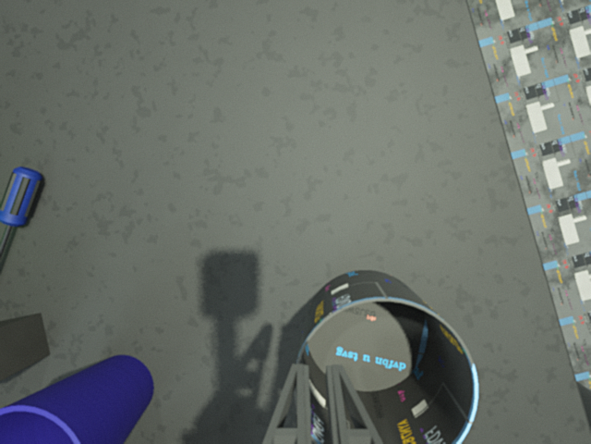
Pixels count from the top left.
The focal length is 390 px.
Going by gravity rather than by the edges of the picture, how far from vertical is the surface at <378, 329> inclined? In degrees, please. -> 90
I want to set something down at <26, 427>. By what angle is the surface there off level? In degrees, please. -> 84
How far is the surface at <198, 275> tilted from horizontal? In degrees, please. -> 0
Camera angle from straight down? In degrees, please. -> 5
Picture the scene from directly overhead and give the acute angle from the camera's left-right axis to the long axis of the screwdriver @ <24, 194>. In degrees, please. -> 68
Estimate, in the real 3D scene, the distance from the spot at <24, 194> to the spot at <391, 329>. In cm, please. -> 30.0
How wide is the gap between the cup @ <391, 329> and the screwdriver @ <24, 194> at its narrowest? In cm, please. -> 23.2
